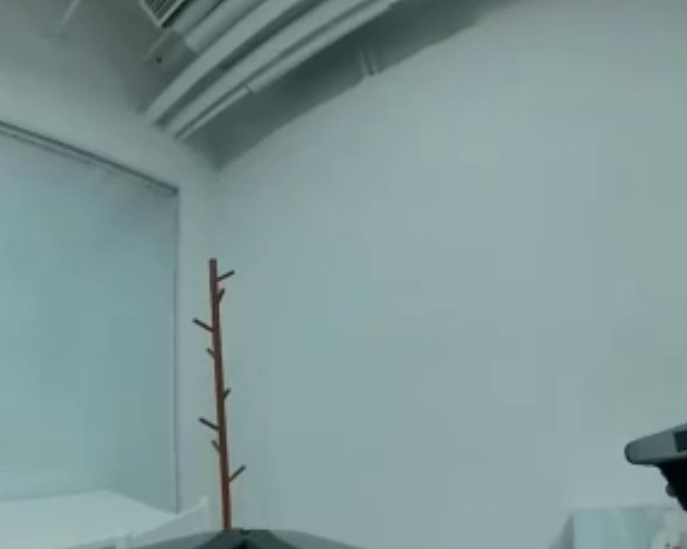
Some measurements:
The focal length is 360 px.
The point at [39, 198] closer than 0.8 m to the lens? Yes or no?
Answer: no
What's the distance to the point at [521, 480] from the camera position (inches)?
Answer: ~42.0 in
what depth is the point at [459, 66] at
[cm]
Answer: ~157.3 cm
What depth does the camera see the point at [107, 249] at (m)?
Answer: ~1.414 m
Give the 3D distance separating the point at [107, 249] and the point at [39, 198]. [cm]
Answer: ~37.1 cm
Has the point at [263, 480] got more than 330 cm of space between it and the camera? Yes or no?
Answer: no
